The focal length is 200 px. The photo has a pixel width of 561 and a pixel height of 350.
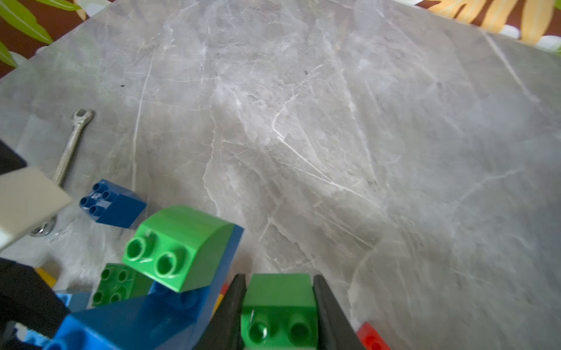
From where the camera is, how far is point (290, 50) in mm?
302

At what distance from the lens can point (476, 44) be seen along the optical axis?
0.880 ft

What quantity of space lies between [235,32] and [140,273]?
348 mm

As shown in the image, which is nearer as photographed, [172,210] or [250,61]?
[172,210]

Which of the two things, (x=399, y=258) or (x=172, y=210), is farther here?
(x=399, y=258)

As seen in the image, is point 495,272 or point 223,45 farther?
point 223,45

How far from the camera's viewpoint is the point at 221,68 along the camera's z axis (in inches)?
11.98

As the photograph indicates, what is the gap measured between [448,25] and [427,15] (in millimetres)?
34

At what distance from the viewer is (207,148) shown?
9.96 inches

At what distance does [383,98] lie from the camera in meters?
0.252

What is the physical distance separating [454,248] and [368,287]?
0.087 metres

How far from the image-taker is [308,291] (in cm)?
9.1

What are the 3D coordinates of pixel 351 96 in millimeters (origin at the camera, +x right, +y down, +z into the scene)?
(95, -95, 258)

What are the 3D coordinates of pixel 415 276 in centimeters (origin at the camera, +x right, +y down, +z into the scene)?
(12.2, 8.6, 17.8)

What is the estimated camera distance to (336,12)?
324 millimetres

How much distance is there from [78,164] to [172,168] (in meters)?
0.139

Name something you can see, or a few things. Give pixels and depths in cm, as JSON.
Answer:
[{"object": "green brick", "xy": [279, 299], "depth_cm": 8.4}, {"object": "wrench", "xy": [71, 142], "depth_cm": 27.5}]

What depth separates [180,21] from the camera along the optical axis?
0.363 metres
